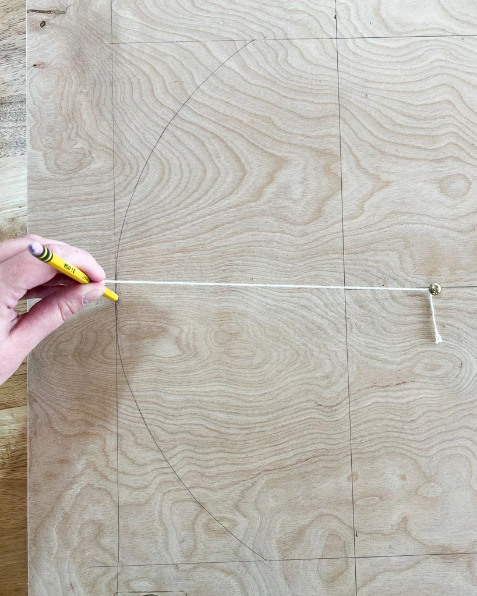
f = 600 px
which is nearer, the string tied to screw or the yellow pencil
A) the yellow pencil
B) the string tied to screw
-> A) the yellow pencil
